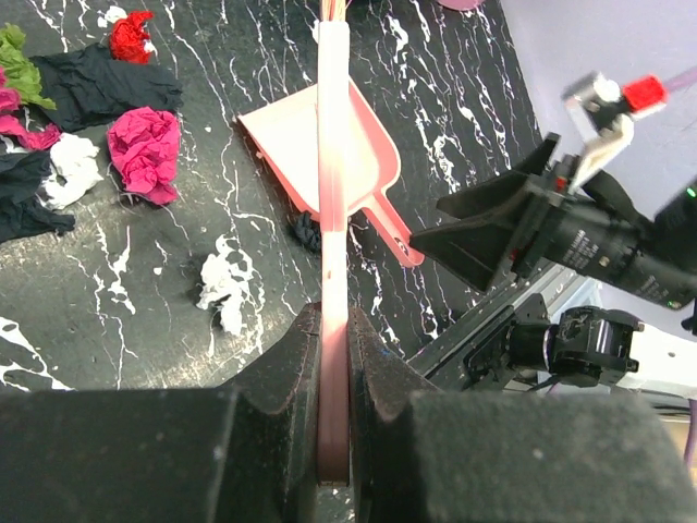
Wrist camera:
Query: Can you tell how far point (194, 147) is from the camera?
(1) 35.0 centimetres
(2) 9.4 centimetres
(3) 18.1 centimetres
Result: (1) 35.0 centimetres
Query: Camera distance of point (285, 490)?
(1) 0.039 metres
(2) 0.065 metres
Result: (2) 0.065 metres
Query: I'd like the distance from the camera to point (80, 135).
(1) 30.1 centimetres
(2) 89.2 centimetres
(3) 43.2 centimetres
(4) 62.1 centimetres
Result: (1) 30.1 centimetres
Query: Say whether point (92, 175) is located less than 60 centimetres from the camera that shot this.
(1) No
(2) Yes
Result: (2) Yes
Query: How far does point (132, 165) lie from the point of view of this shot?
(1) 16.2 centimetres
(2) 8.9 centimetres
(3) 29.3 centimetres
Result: (3) 29.3 centimetres
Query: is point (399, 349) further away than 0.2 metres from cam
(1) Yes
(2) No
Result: (1) Yes
